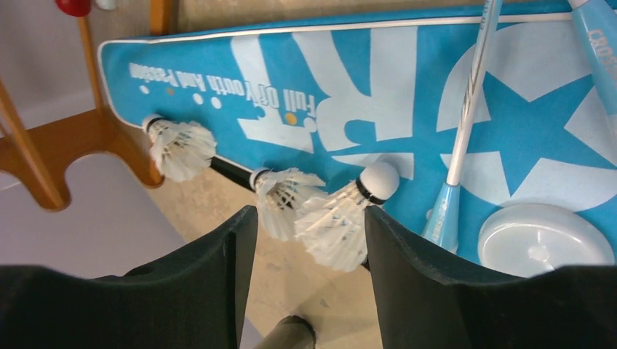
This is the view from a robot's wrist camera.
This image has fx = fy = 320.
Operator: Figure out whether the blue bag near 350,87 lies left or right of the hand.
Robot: Right
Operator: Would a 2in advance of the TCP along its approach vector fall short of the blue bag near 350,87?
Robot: Yes
